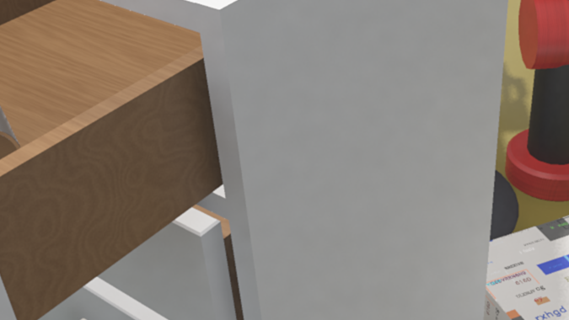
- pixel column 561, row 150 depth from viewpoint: 34.0 inches
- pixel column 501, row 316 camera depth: 26.9 inches
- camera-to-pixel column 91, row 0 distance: 20.1 inches
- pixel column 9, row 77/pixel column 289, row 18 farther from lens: Pixel column 9, row 77
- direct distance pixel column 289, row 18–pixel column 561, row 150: 24.3 inches
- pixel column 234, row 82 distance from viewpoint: 11.9 inches
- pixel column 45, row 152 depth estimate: 10.7 inches
